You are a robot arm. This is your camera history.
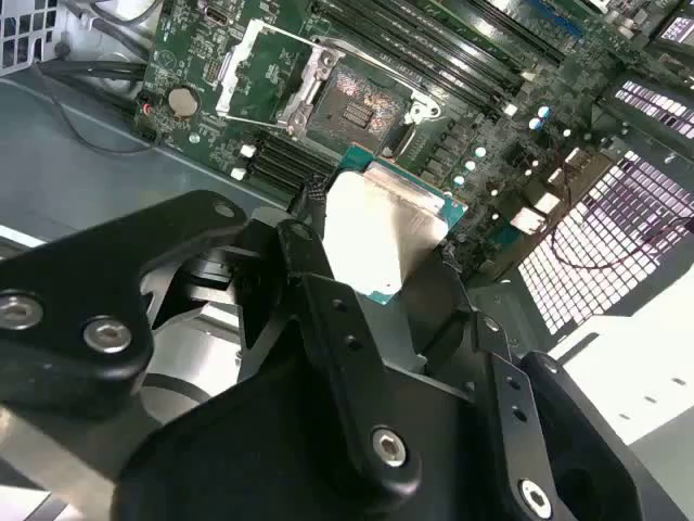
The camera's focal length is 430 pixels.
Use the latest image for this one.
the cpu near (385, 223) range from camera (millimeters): 146
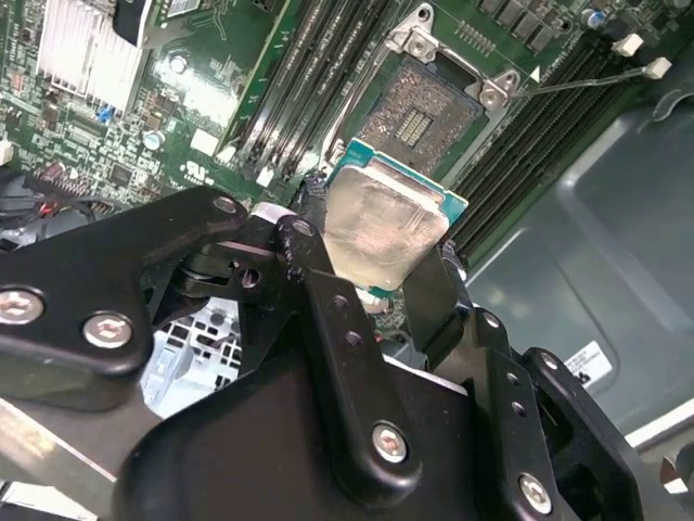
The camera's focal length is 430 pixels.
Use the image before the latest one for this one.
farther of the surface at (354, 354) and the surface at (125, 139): surface at (125, 139)
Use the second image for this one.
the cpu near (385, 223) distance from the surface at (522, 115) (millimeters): 135
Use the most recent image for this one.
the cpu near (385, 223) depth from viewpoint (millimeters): 144
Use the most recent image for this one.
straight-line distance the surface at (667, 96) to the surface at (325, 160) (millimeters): 174
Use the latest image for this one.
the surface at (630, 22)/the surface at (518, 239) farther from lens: surface at (518, 239)
